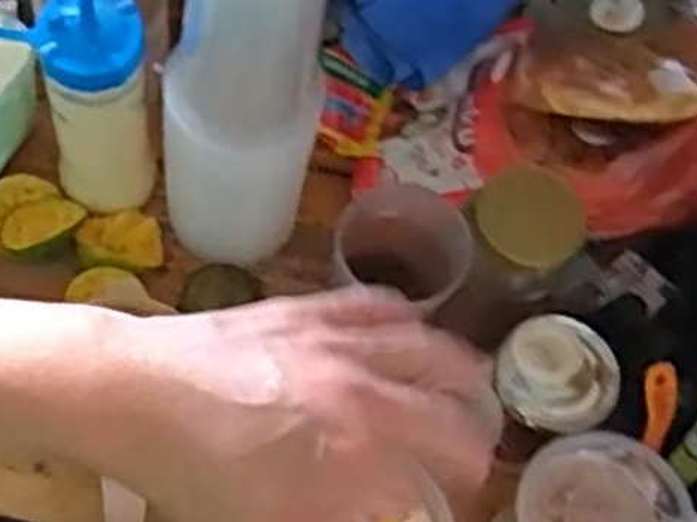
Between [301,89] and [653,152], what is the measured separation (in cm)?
23.7

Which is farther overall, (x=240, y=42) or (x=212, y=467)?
(x=240, y=42)

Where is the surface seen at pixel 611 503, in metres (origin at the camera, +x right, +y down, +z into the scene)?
(0.140, 0.132, 0.566)

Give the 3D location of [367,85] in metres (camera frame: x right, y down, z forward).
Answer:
(0.010, -0.120, 0.727)

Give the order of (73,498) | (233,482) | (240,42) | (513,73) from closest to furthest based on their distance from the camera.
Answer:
(233,482) < (240,42) < (73,498) < (513,73)

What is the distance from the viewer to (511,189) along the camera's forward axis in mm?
608

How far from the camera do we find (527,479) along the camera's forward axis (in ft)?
1.84

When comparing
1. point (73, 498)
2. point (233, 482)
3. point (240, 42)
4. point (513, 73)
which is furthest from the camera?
point (513, 73)

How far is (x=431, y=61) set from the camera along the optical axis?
2.388ft

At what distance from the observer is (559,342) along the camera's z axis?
61.3 centimetres

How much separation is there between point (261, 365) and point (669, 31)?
445 millimetres

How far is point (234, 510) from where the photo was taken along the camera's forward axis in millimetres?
348

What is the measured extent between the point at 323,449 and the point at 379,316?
8.1 centimetres

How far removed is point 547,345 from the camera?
615 mm

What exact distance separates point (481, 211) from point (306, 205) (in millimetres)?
169

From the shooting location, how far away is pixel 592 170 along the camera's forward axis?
0.67 metres

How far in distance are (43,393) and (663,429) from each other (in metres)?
0.43

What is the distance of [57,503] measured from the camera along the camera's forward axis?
2.043ft

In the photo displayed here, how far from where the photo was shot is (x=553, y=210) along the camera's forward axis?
602mm

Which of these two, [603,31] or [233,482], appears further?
[603,31]

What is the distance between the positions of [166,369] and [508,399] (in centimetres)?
32.0

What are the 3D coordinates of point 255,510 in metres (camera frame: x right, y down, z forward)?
(-0.033, 0.088, 0.348)
